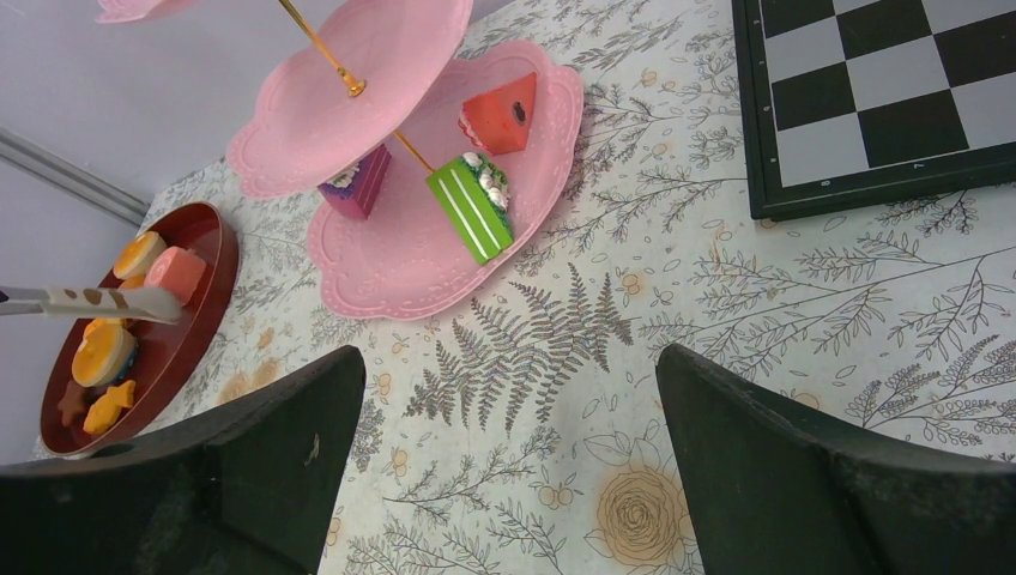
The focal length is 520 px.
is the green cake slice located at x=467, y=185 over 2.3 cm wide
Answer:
Yes.
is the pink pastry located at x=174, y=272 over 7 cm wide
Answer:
No.
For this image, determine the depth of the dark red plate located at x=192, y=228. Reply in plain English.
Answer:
The camera is separated from the dark red plate located at x=192, y=228 by 63.5 cm.
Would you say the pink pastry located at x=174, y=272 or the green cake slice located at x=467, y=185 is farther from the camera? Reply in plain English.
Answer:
In this photo, of the pink pastry located at x=174, y=272 and the green cake slice located at x=467, y=185, the more distant one is the pink pastry.
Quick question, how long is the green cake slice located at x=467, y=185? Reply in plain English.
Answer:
Measured along its longest side, the green cake slice located at x=467, y=185 is about 7.0 cm.
